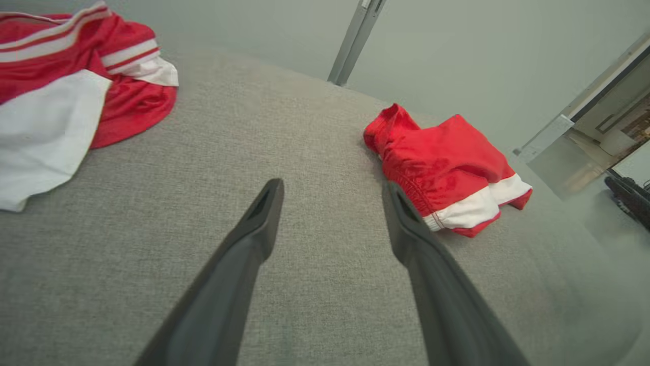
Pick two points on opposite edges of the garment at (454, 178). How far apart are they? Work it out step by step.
Actual size ~ 17.1 cm
Endpoints: (391, 106), (492, 221)
Size in pixels = sqrt((492 - 391)**2 + (221 - 106)**2) = 153 px
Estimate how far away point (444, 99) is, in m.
0.884
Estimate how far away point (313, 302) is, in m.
0.175
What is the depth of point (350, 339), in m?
0.172
